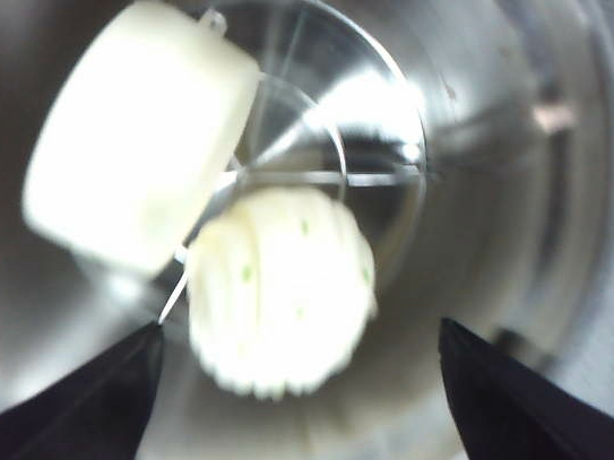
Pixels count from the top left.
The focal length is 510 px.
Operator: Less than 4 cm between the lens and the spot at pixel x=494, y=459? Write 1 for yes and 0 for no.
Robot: 0
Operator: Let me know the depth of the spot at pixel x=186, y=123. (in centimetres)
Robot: Around 11 cm.
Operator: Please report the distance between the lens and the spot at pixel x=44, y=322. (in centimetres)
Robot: 17 cm from the camera.
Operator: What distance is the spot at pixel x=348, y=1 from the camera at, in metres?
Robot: The spot at pixel x=348, y=1 sits about 0.22 m away.
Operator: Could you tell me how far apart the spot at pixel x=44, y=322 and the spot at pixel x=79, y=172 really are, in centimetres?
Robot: ~8 cm
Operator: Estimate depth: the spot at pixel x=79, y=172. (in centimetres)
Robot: Roughly 11 cm from the viewpoint.
